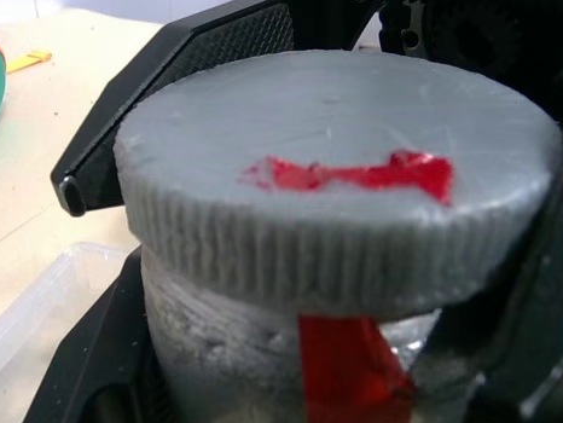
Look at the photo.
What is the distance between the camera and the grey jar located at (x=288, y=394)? About 5.7 cm.
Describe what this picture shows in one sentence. A close-up of a jar with a ridged grey lid and red tape on it, between the black jaws of a gripper, with a pale tabletop and part of a clear plastic box behind it.
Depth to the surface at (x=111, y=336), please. About 6.4 cm.
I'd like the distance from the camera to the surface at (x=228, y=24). About 8.2 cm.
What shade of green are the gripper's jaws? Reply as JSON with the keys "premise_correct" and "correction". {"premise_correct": false, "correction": "The gripper's jaws are black, not green."}
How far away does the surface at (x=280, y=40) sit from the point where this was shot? About 10.0 cm.
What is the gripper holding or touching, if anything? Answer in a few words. A jar with a ridged grey lid
